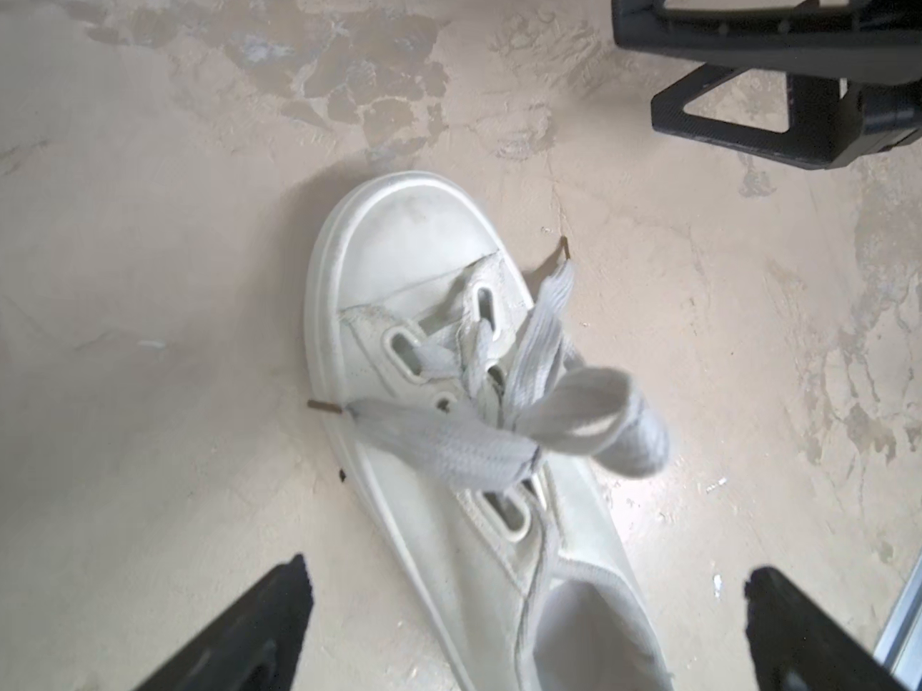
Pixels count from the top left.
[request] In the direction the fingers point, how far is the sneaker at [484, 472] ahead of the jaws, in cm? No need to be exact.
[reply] 4 centimeters
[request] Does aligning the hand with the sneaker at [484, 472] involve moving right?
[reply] No
